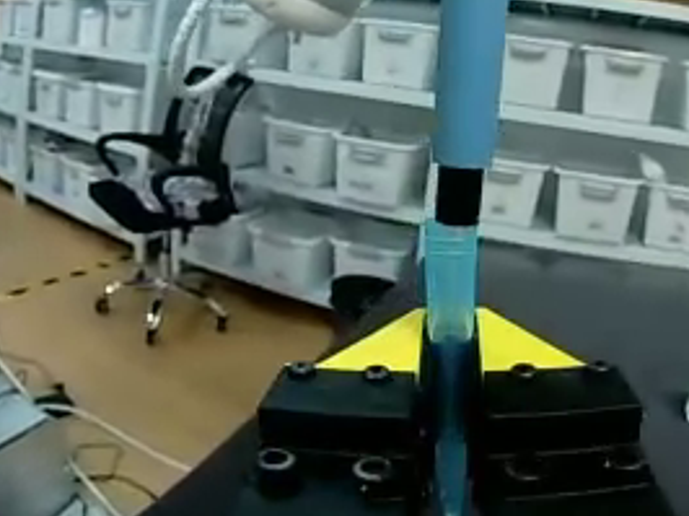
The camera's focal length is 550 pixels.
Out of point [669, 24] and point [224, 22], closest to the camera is point [669, 24].
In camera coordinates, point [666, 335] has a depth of 0.49 metres.
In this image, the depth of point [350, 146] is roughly 1.89 metres.
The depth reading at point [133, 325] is 1.94 metres.
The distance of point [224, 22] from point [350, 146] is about 0.77 metres.
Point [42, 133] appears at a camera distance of 3.04 metres.
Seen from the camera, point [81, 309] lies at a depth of 1.95 metres.
